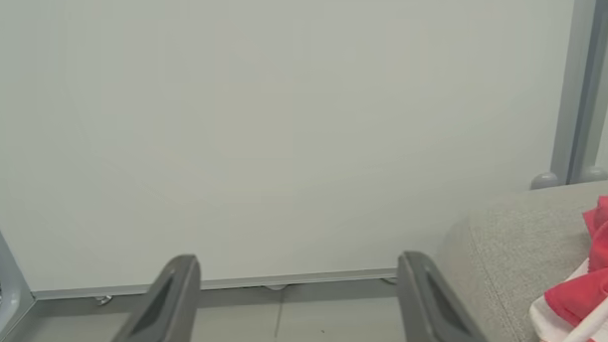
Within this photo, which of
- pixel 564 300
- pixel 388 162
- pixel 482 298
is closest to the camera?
pixel 564 300

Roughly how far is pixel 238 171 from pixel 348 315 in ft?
1.035

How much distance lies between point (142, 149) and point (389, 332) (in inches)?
19.44

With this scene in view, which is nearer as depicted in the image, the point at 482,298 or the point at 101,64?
the point at 482,298

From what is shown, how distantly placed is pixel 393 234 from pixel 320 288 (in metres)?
0.188

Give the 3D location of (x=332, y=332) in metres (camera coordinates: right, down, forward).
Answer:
(0.048, 0.272, 0.812)

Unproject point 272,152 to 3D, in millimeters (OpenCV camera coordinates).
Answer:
(-50, -26, 767)

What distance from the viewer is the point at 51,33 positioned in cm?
68.4

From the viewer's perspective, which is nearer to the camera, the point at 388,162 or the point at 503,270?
the point at 503,270

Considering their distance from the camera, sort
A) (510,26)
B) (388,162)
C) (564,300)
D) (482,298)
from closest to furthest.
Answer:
(564,300)
(482,298)
(510,26)
(388,162)

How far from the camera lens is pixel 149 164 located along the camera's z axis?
2.543 feet

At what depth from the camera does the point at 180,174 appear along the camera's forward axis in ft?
2.571

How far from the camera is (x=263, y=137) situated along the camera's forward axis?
2.476ft

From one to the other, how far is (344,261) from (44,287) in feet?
1.826

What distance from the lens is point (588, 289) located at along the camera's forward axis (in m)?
0.285

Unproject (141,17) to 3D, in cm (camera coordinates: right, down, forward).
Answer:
(-22.3, -21.0, 67.5)

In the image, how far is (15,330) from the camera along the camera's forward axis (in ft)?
2.761

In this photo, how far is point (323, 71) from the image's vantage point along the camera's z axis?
2.327ft

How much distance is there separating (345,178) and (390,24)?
0.244 metres

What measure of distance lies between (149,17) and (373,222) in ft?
1.534

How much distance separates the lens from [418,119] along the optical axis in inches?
29.25

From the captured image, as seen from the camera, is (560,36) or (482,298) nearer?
(482,298)

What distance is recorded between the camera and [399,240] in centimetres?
83.5
